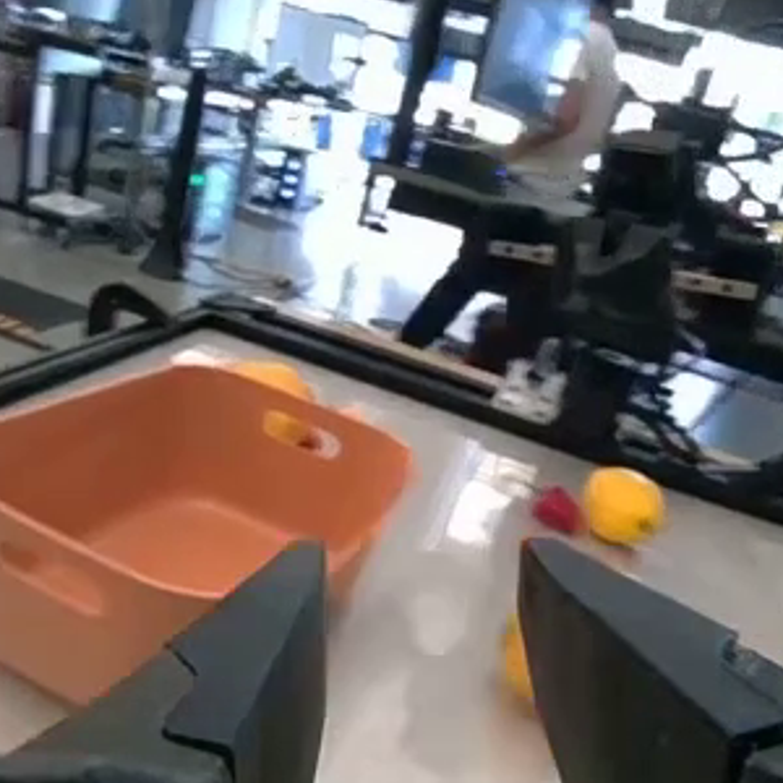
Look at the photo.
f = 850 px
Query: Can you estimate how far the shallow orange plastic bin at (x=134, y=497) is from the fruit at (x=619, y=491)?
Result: 320 mm
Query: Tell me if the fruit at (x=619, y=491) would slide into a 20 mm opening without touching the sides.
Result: no
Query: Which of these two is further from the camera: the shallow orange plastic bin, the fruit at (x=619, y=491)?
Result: the fruit
